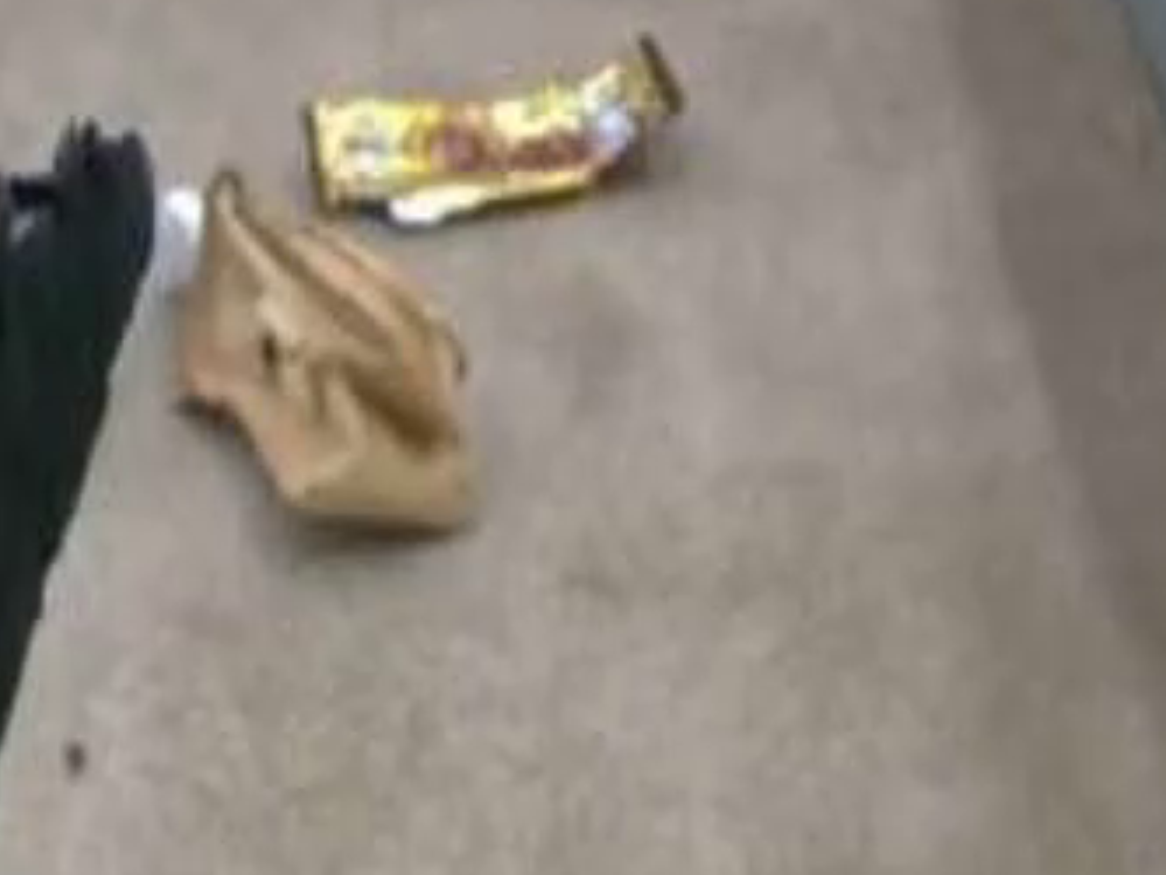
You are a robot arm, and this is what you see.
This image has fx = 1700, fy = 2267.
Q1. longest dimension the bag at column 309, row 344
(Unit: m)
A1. 0.163 m, roughly.

